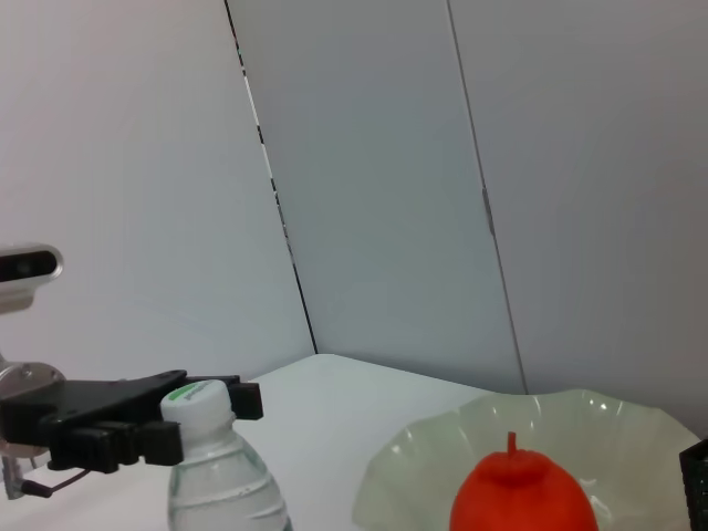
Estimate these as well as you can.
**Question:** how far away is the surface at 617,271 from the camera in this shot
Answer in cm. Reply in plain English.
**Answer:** The surface at 617,271 sits 56.7 cm from the camera.

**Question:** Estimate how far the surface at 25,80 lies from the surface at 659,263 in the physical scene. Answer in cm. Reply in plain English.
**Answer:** Going straight from the surface at 659,263 to the surface at 25,80 covers 70.9 cm.

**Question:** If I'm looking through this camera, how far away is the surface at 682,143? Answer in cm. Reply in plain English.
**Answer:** The surface at 682,143 sits 49.2 cm from the camera.

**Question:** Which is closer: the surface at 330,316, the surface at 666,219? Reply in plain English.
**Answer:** Comparing how far the surface at 330,316 and the surface at 666,219 are from the camera, the nearer is the surface at 666,219.

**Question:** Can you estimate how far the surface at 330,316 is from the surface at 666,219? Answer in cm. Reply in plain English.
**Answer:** Measured in 3D, the distance from the surface at 666,219 to the surface at 330,316 is 53.4 cm.

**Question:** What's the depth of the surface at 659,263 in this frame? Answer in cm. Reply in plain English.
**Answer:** Measured from the camera, the surface at 659,263 is 53.5 cm away.

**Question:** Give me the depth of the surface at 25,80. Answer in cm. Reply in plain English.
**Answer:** The surface at 25,80 sits 78.7 cm from the camera.

